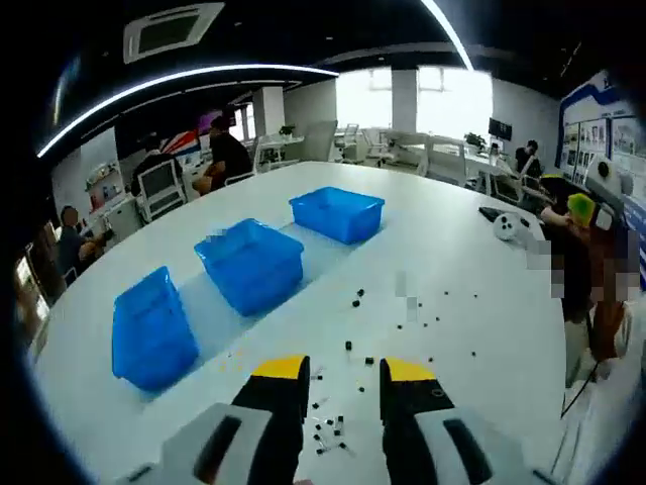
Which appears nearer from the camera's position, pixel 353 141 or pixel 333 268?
pixel 333 268

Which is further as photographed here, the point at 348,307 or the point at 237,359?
the point at 348,307

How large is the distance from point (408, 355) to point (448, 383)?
56mm

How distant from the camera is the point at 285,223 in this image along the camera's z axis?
461 millimetres

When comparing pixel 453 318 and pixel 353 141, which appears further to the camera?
pixel 353 141

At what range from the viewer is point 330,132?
4.145 feet

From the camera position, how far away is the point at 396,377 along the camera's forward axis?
8.1 centimetres

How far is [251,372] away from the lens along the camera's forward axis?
0.627ft

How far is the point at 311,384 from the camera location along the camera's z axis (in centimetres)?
18.3

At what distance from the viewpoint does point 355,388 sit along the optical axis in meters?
0.178

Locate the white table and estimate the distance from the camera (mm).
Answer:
(474, 303), 251 mm

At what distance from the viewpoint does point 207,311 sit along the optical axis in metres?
0.258

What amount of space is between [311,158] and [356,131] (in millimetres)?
3278

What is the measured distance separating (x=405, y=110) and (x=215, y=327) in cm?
505.3

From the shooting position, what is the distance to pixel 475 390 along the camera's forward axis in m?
0.156

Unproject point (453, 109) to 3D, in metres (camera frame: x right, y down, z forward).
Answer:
(2.361, -3.154, 3.038)

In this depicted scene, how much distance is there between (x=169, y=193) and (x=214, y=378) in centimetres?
242.3

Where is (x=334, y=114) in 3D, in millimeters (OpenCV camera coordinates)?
(-105, -3750, 4427)
